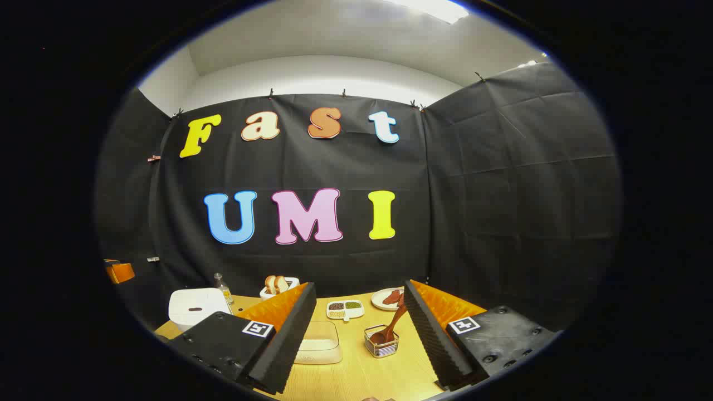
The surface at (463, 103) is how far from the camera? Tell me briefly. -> The surface at (463, 103) is at a depth of 0.865 m.
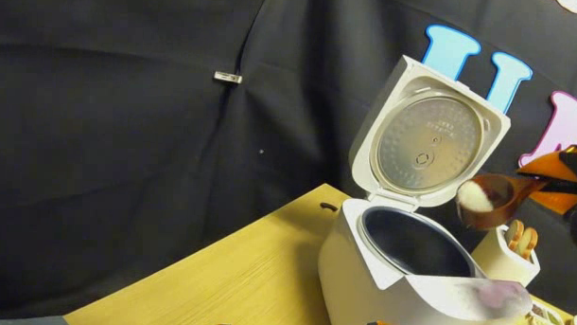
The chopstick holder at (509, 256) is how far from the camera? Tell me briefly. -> The chopstick holder at (509, 256) is at a depth of 0.459 m.
